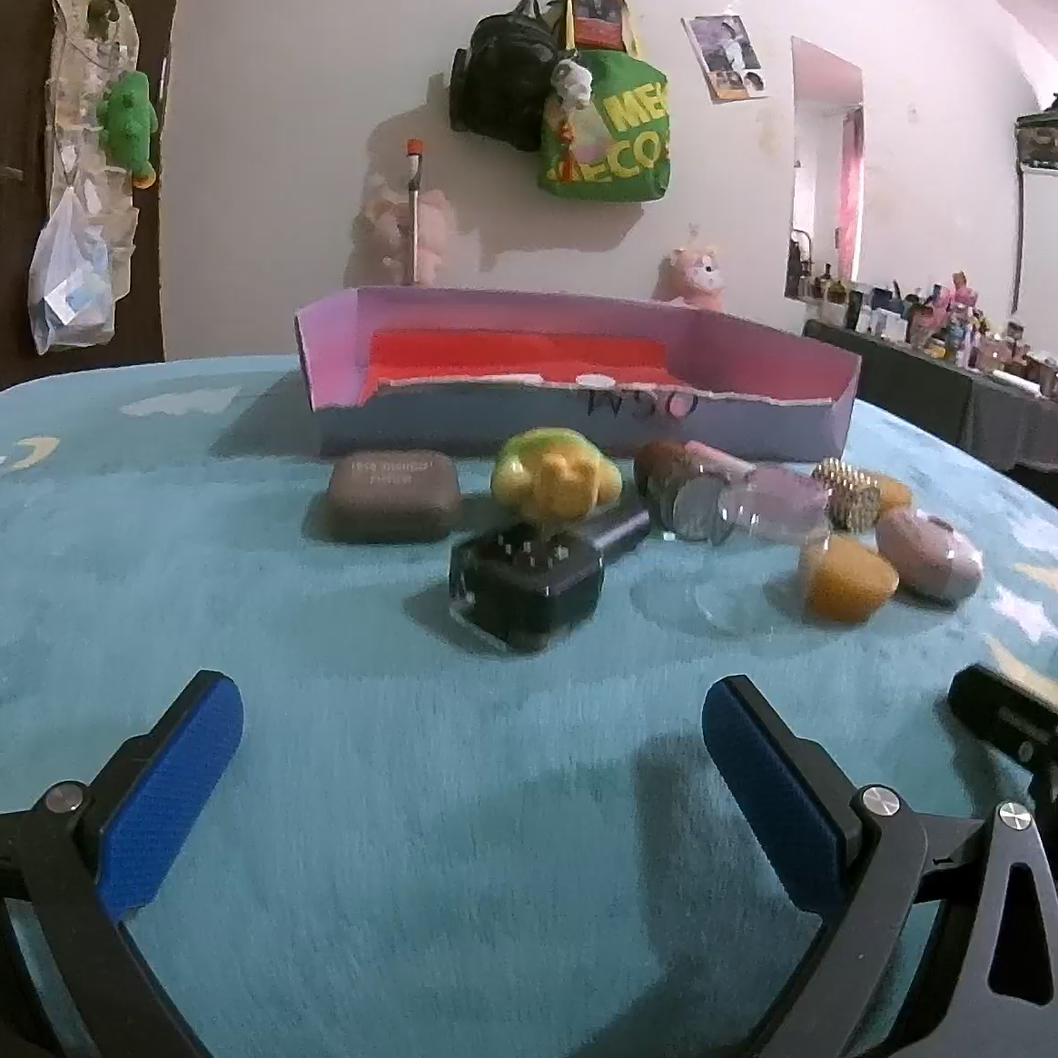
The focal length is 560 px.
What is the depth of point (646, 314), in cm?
45.9
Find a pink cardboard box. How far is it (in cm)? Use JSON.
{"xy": [728, 408], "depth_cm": 26.2}
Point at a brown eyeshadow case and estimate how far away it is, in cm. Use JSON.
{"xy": [380, 494], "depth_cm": 19.1}
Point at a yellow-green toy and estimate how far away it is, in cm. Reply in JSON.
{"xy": [552, 474], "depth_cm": 18.4}
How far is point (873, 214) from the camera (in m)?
1.252
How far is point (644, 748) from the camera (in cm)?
11.2
